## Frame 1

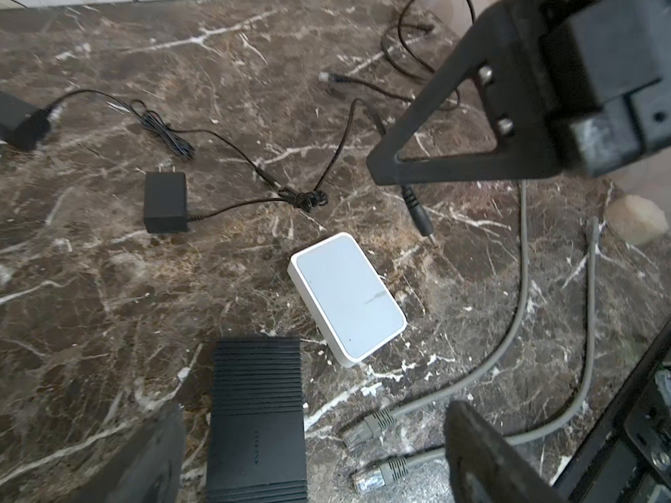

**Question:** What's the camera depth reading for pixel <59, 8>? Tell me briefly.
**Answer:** 39.0 cm from the camera.

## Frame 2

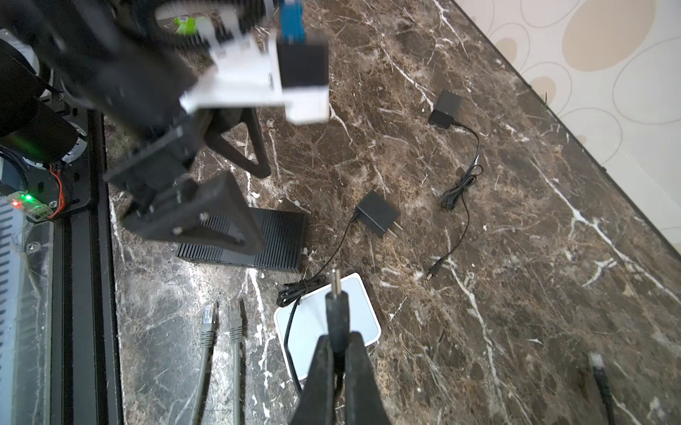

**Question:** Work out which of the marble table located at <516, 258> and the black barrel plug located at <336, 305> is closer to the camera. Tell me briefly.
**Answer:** Going with the black barrel plug.

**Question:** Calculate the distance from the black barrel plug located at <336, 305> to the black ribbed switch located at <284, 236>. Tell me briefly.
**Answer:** Roughly 21.9 cm.

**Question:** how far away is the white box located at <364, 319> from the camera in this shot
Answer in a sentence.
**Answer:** It's 26.1 cm away.

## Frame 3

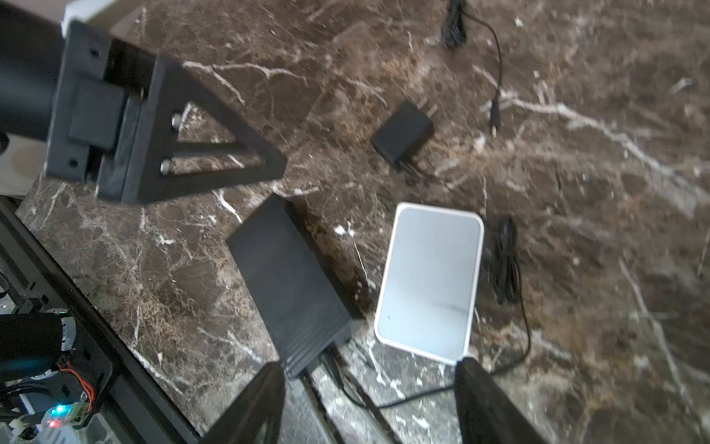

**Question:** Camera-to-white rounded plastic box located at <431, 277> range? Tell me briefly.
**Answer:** Estimated at 21.7 cm.

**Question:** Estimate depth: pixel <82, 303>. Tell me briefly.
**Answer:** Looks like 36.9 cm.

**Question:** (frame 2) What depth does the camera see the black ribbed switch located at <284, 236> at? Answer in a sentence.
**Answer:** I'd estimate 28.7 cm.

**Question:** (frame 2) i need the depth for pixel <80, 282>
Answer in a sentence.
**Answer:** The camera is 27.5 cm from pixel <80, 282>.

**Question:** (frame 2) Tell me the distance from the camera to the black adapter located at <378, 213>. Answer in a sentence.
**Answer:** The black adapter located at <378, 213> sits about 30.6 cm away.

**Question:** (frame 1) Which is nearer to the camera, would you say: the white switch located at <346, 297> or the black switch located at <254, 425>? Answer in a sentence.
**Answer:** The black switch is nearer the lens.

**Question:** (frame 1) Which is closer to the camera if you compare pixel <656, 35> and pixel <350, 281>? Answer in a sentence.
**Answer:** I'd say pixel <656, 35>.

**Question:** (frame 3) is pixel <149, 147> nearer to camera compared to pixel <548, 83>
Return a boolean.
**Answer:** true

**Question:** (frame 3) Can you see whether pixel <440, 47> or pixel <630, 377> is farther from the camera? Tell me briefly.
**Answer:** Farther: pixel <440, 47>

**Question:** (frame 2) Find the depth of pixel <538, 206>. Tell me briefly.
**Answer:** Somewhere near 35.5 cm.

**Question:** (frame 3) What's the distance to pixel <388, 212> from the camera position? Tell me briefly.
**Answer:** 26.3 cm.

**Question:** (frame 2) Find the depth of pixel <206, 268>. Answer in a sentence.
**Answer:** The depth is 29.2 cm.

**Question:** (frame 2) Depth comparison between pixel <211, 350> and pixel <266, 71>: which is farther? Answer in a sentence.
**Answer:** It's pixel <211, 350>.

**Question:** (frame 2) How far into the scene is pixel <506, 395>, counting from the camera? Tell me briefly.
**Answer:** Roughly 26.3 cm.

